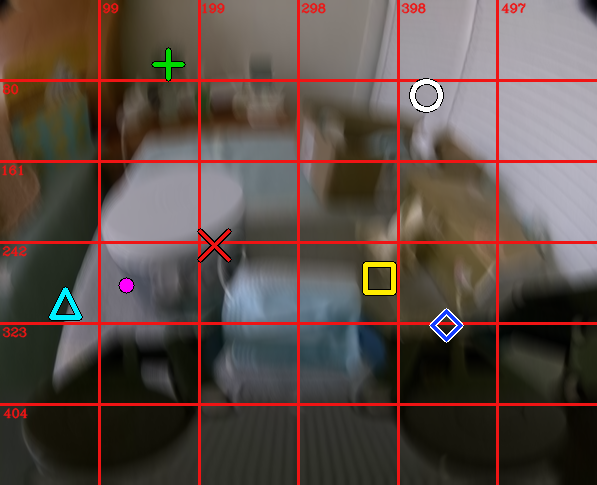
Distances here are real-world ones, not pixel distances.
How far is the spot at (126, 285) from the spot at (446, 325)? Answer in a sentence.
The distance is about 25.5 cm.
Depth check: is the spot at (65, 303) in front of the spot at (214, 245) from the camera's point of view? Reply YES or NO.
NO
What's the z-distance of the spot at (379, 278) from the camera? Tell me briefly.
Looks like 22.2 cm.
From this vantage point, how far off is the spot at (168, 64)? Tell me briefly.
Depth: 53.9 cm.
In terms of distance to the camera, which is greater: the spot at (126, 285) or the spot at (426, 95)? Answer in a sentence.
The spot at (426, 95) is further away.
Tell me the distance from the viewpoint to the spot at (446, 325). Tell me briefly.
Roughly 18.9 cm.
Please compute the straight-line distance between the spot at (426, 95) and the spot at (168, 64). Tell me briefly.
About 67.7 cm apart.
